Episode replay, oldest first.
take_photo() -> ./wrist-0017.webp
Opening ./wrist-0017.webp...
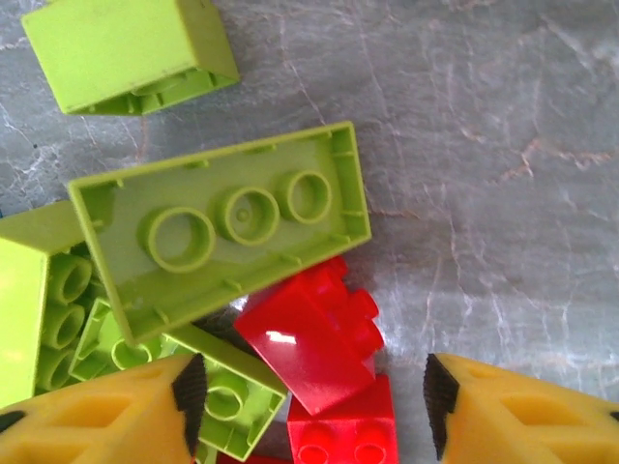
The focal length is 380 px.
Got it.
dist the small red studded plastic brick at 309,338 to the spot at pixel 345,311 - 1.2 cm
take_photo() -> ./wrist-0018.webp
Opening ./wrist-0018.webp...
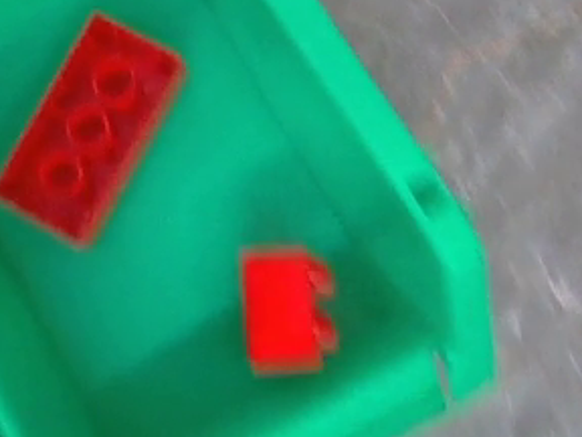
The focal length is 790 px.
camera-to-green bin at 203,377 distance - 25.0 cm
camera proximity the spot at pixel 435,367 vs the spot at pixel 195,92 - the spot at pixel 435,367
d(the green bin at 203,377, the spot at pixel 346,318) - 4.9 cm
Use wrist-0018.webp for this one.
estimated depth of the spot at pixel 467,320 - 20.1 cm
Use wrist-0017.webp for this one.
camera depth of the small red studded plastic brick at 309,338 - 8.8 cm
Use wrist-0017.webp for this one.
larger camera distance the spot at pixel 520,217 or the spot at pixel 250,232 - the spot at pixel 520,217
